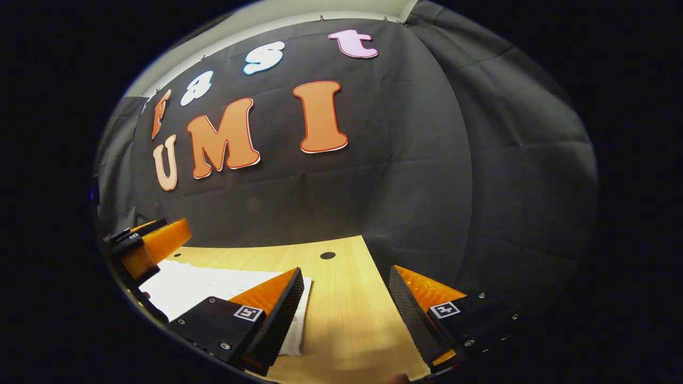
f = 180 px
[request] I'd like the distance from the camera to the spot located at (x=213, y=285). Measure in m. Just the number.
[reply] 0.333
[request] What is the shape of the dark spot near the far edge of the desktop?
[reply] The dark spot on the desktop is round.
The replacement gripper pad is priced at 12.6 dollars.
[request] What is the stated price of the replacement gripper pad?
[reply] The stated price of the replacement gripper pad is 12.6 dollars.
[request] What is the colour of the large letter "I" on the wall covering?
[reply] The large letter "I" is orange.
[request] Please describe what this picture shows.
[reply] The picture shows a wide-angle view of gripper fingers in front of a wooden desk with white material lying on it, and a fabric backdrop behind bearing decorative letters.
